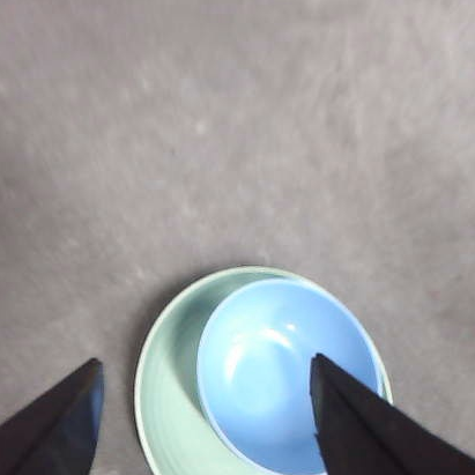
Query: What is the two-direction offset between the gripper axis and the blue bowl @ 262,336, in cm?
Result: The gripper should go 4.3 centimetres right and 14.7 centimetres down.
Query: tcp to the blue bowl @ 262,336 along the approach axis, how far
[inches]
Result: Roughly 10.5 inches ahead of the tips.
